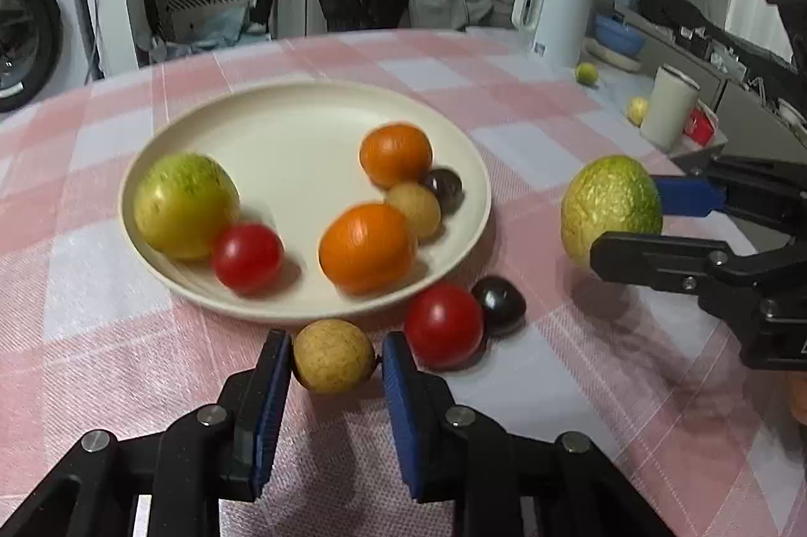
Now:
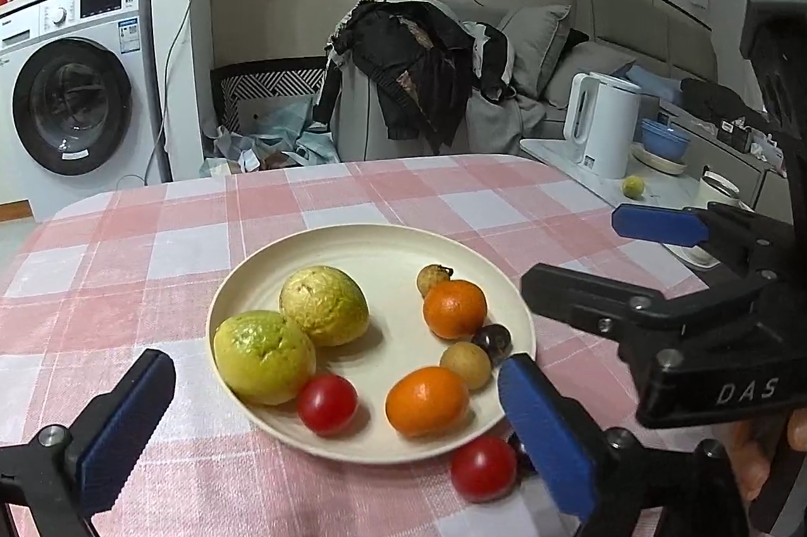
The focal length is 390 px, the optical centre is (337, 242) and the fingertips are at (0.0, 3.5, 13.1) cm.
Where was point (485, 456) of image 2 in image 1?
[443, 309]
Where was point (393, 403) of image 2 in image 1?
[326, 248]
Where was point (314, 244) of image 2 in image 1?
[239, 108]
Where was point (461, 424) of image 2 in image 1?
[410, 275]
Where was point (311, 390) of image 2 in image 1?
[227, 241]
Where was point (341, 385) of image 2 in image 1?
[263, 232]
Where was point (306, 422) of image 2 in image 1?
[221, 277]
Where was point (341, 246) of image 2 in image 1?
[268, 107]
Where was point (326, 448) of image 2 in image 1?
[249, 307]
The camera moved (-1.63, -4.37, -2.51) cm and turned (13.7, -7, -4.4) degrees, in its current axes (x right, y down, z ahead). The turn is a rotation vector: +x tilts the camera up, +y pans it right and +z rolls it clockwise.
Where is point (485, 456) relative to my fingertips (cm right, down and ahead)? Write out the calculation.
Match in image 1: (443, 309)
Lens distortion: too large to triangulate
Depth by eye ~ 16.9 cm
Right of the camera ~ 7.7 cm
Down from the camera ~ 11.2 cm
Offset = (right, down, depth) - fingertips = (7.7, 11.2, 16.9) - (0.0, 3.5, 13.1) = (7.7, 7.7, 3.8) cm
Would the fingertips close on that exact spot? no
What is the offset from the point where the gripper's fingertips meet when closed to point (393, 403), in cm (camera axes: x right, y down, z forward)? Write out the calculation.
Match in image 1: (326, 248)
Lens distortion: too large to triangulate
Depth by eye ~ 20.5 cm
Right of the camera ~ 3.2 cm
Down from the camera ~ 9.1 cm
Offset = (right, down, depth) - fingertips = (3.2, 9.1, 20.5) - (0.0, 3.5, 13.1) = (3.2, 5.6, 7.4) cm
Would the fingertips close on that exact spot? no
